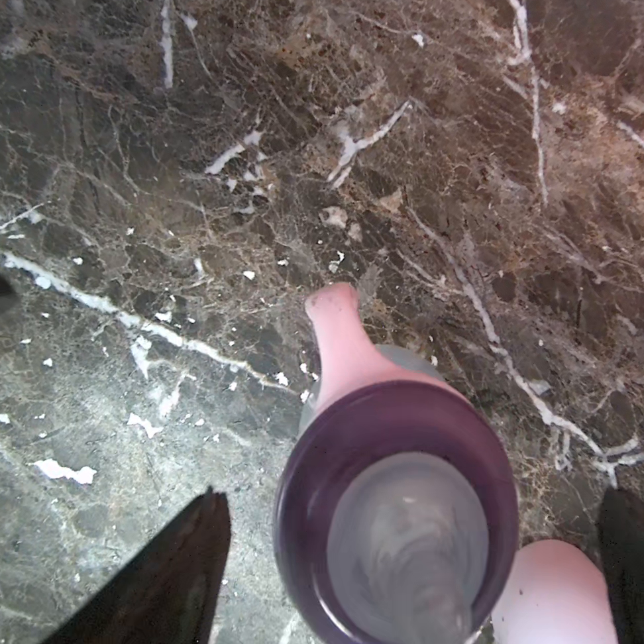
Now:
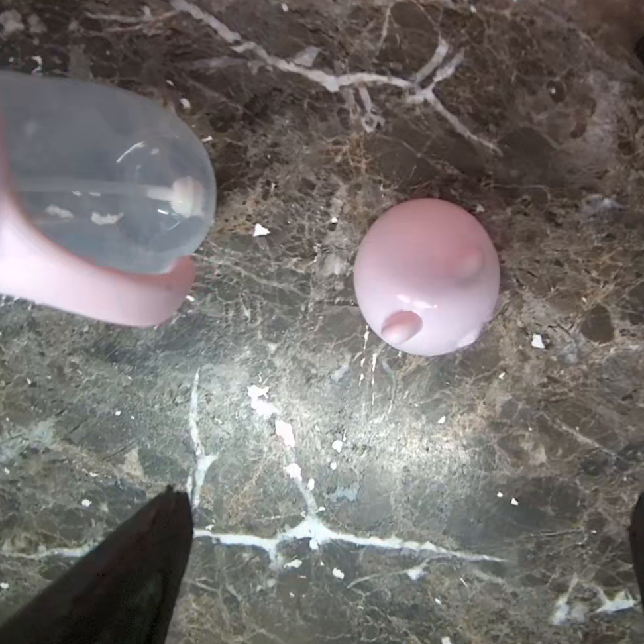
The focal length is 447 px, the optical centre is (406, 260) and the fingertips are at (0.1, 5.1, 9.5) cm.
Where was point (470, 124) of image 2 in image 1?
[630, 509]
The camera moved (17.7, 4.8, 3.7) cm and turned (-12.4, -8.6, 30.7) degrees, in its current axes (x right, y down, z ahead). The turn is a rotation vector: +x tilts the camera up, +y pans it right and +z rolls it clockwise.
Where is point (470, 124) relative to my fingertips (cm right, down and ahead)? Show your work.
In image 1: (630, 509)
Lens distortion: small
Corrected for the turn = (630, 509) rotated by (12.4, 8.6, -30.7) degrees = (779, 250)
Parallax in x = 779 − 470 = 309 px
Pixels from centre = 779 − 406 = 373 px
Depth = (focal length × move right − pixels from centre × move ahead) / parallax = (447 × 17.7 − 373 × 3.7) / 309 = (7911.9 − 1380.1) / 309 = 6531.8 / 309 = 21.1 cm
Right of the camera ≈ 3.0 cm
Down from the camera ≈ -6.0 cm
Offset = (right, down, depth) − fingertips = (3.0, -6.0, 21.1) − (0.1, 5.1, 9.5) = (2.9, -11.1, 11.6) cm
Is that point where the fingertips would close? no
